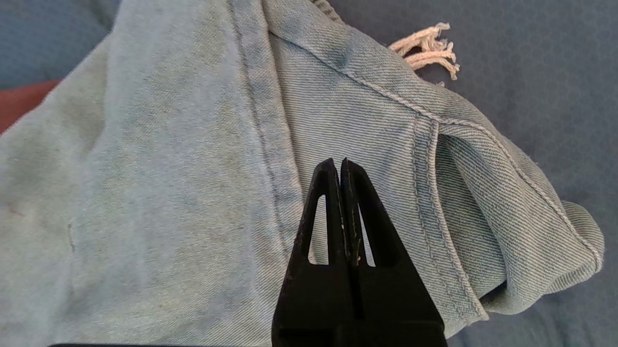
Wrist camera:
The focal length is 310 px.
Query: Using depth, how far is the surface at x=543, y=39 from the surface at x=389, y=73? Roughly is fine.
Result: approx. 14 cm
Query: Give me the range from the camera to the surface at x=212, y=270. Roughly is fine.
Result: approx. 18 cm
Query: Find the real distance, not the image one, between the surface at x=212, y=270 and the surface at x=516, y=150. Roughly is fine.
Result: approx. 17 cm
Query: At what distance from the camera does the surface at x=573, y=99 appear? Roughly is fine.
Result: approx. 20 cm
Query: Which is further off, the surface at x=543, y=39 or the surface at x=389, y=73?
Result: the surface at x=543, y=39
